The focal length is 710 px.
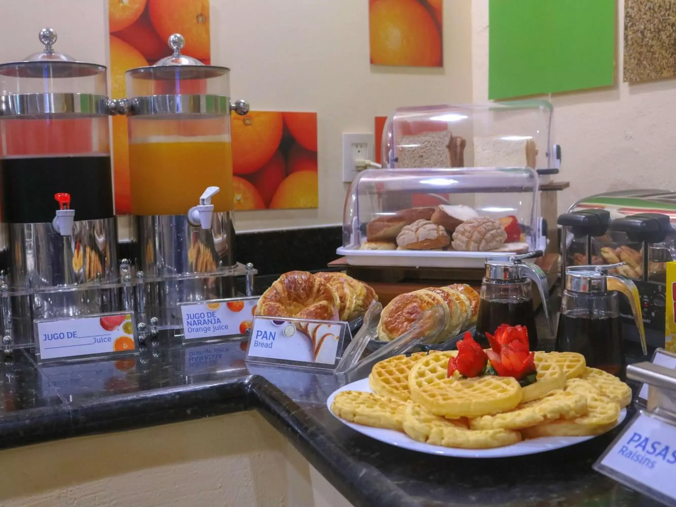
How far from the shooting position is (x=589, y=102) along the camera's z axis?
1646 millimetres

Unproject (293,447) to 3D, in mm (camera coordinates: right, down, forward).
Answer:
(-65, 282, 1038)

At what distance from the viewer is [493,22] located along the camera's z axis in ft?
6.14

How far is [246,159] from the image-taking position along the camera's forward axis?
1.69m

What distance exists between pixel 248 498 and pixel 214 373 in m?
0.19

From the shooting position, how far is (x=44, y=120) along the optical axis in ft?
3.96

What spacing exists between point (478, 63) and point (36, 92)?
47.1 inches

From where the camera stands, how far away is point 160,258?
1.30 m

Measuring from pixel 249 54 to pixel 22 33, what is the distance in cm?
49

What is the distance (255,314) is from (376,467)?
0.48m

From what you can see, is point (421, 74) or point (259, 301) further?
point (421, 74)

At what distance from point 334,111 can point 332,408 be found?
113 cm

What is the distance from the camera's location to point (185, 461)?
1.03 metres

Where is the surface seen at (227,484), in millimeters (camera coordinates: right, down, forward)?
(-163, 343, 1054)

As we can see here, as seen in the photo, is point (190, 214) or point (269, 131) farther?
point (269, 131)

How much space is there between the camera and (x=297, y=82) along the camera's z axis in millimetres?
1744

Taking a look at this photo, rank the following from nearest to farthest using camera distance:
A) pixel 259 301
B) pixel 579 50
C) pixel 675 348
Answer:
pixel 675 348 < pixel 259 301 < pixel 579 50

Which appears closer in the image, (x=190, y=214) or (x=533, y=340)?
(x=533, y=340)

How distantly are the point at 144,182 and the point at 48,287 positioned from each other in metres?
0.26

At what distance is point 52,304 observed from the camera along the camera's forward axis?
120 centimetres

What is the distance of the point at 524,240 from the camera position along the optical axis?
4.78 ft

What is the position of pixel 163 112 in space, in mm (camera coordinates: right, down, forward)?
(-313, -253, 1274)

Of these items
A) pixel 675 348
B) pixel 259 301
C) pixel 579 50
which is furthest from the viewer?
pixel 579 50
